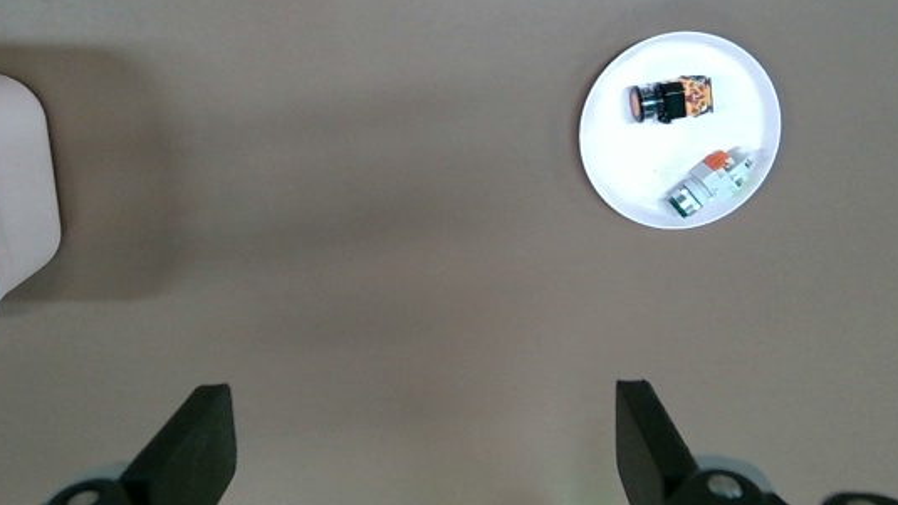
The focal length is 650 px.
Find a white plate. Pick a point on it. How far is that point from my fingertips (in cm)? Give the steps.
Where the fingertips would meet: pixel (424, 395), depth ≈ 16.4 cm
White plate: pixel (633, 160), depth ≈ 61.4 cm
Forward = object depth - fingertip depth = 61.4 - 16.4 = 45.0 cm
Right of the fingertips ≈ 16.8 cm
Down from the fingertips ≈ -5.8 cm
Total distance = √(forward² + right² + down²) = √(45.0² + 16.8² + (-5.8)²) = 48.4 cm
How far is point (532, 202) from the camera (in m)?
0.631
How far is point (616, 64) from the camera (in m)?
0.589
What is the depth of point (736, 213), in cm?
62.9
